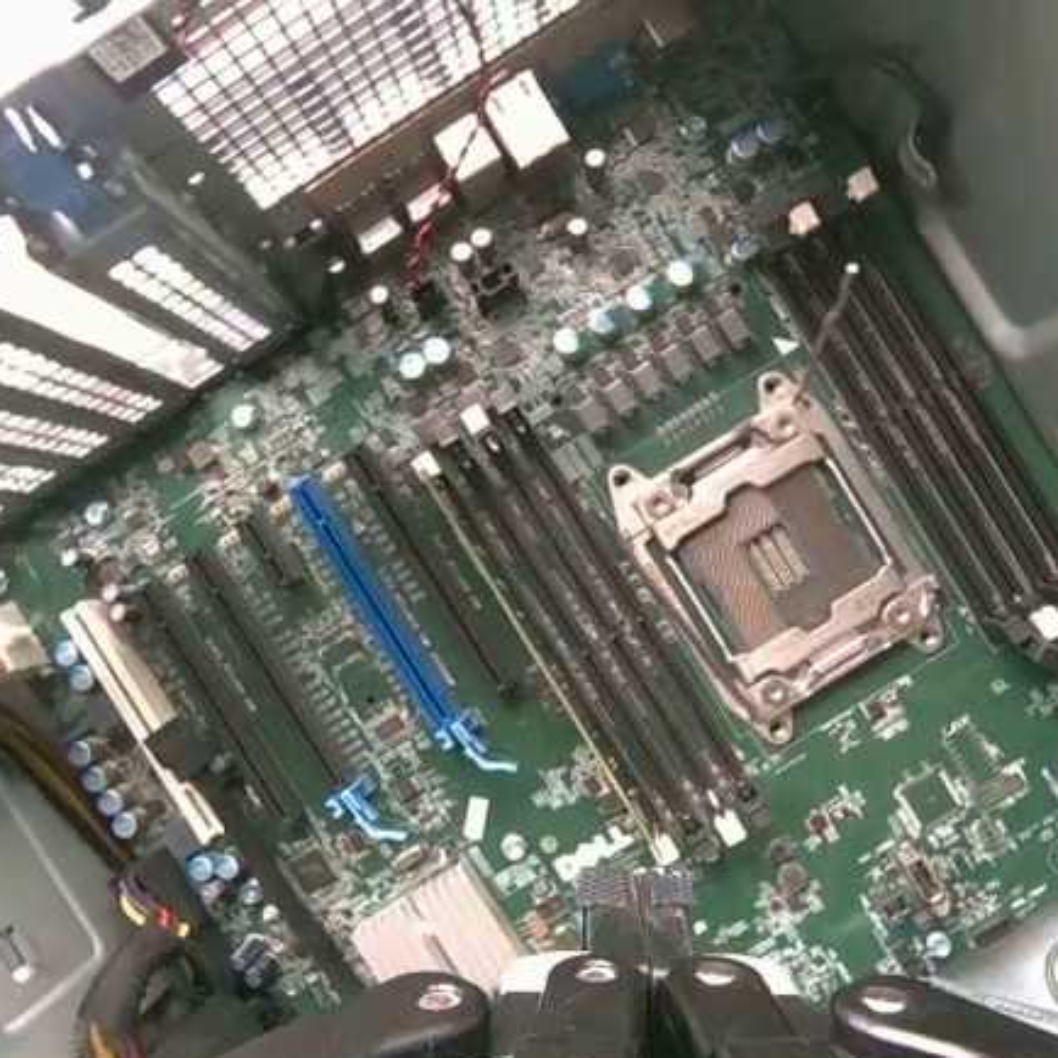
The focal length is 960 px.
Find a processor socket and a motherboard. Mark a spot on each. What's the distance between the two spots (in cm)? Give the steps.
Processor socket: pixel (783, 566), depth ≈ 30.8 cm
Motherboard: pixel (649, 535), depth ≈ 30.9 cm
Offset in the image plane ≈ 4.4 cm
Depth offset = 30.9 - 30.8 = 0.1 cm
Distance = sqrt(offset in the image plane^2 + depth offset^2) = sqrt(4.4^2 + 0.1^2) = 4.4 cm
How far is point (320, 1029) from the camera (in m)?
0.094
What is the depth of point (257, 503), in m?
0.315
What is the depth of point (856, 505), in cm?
30.3
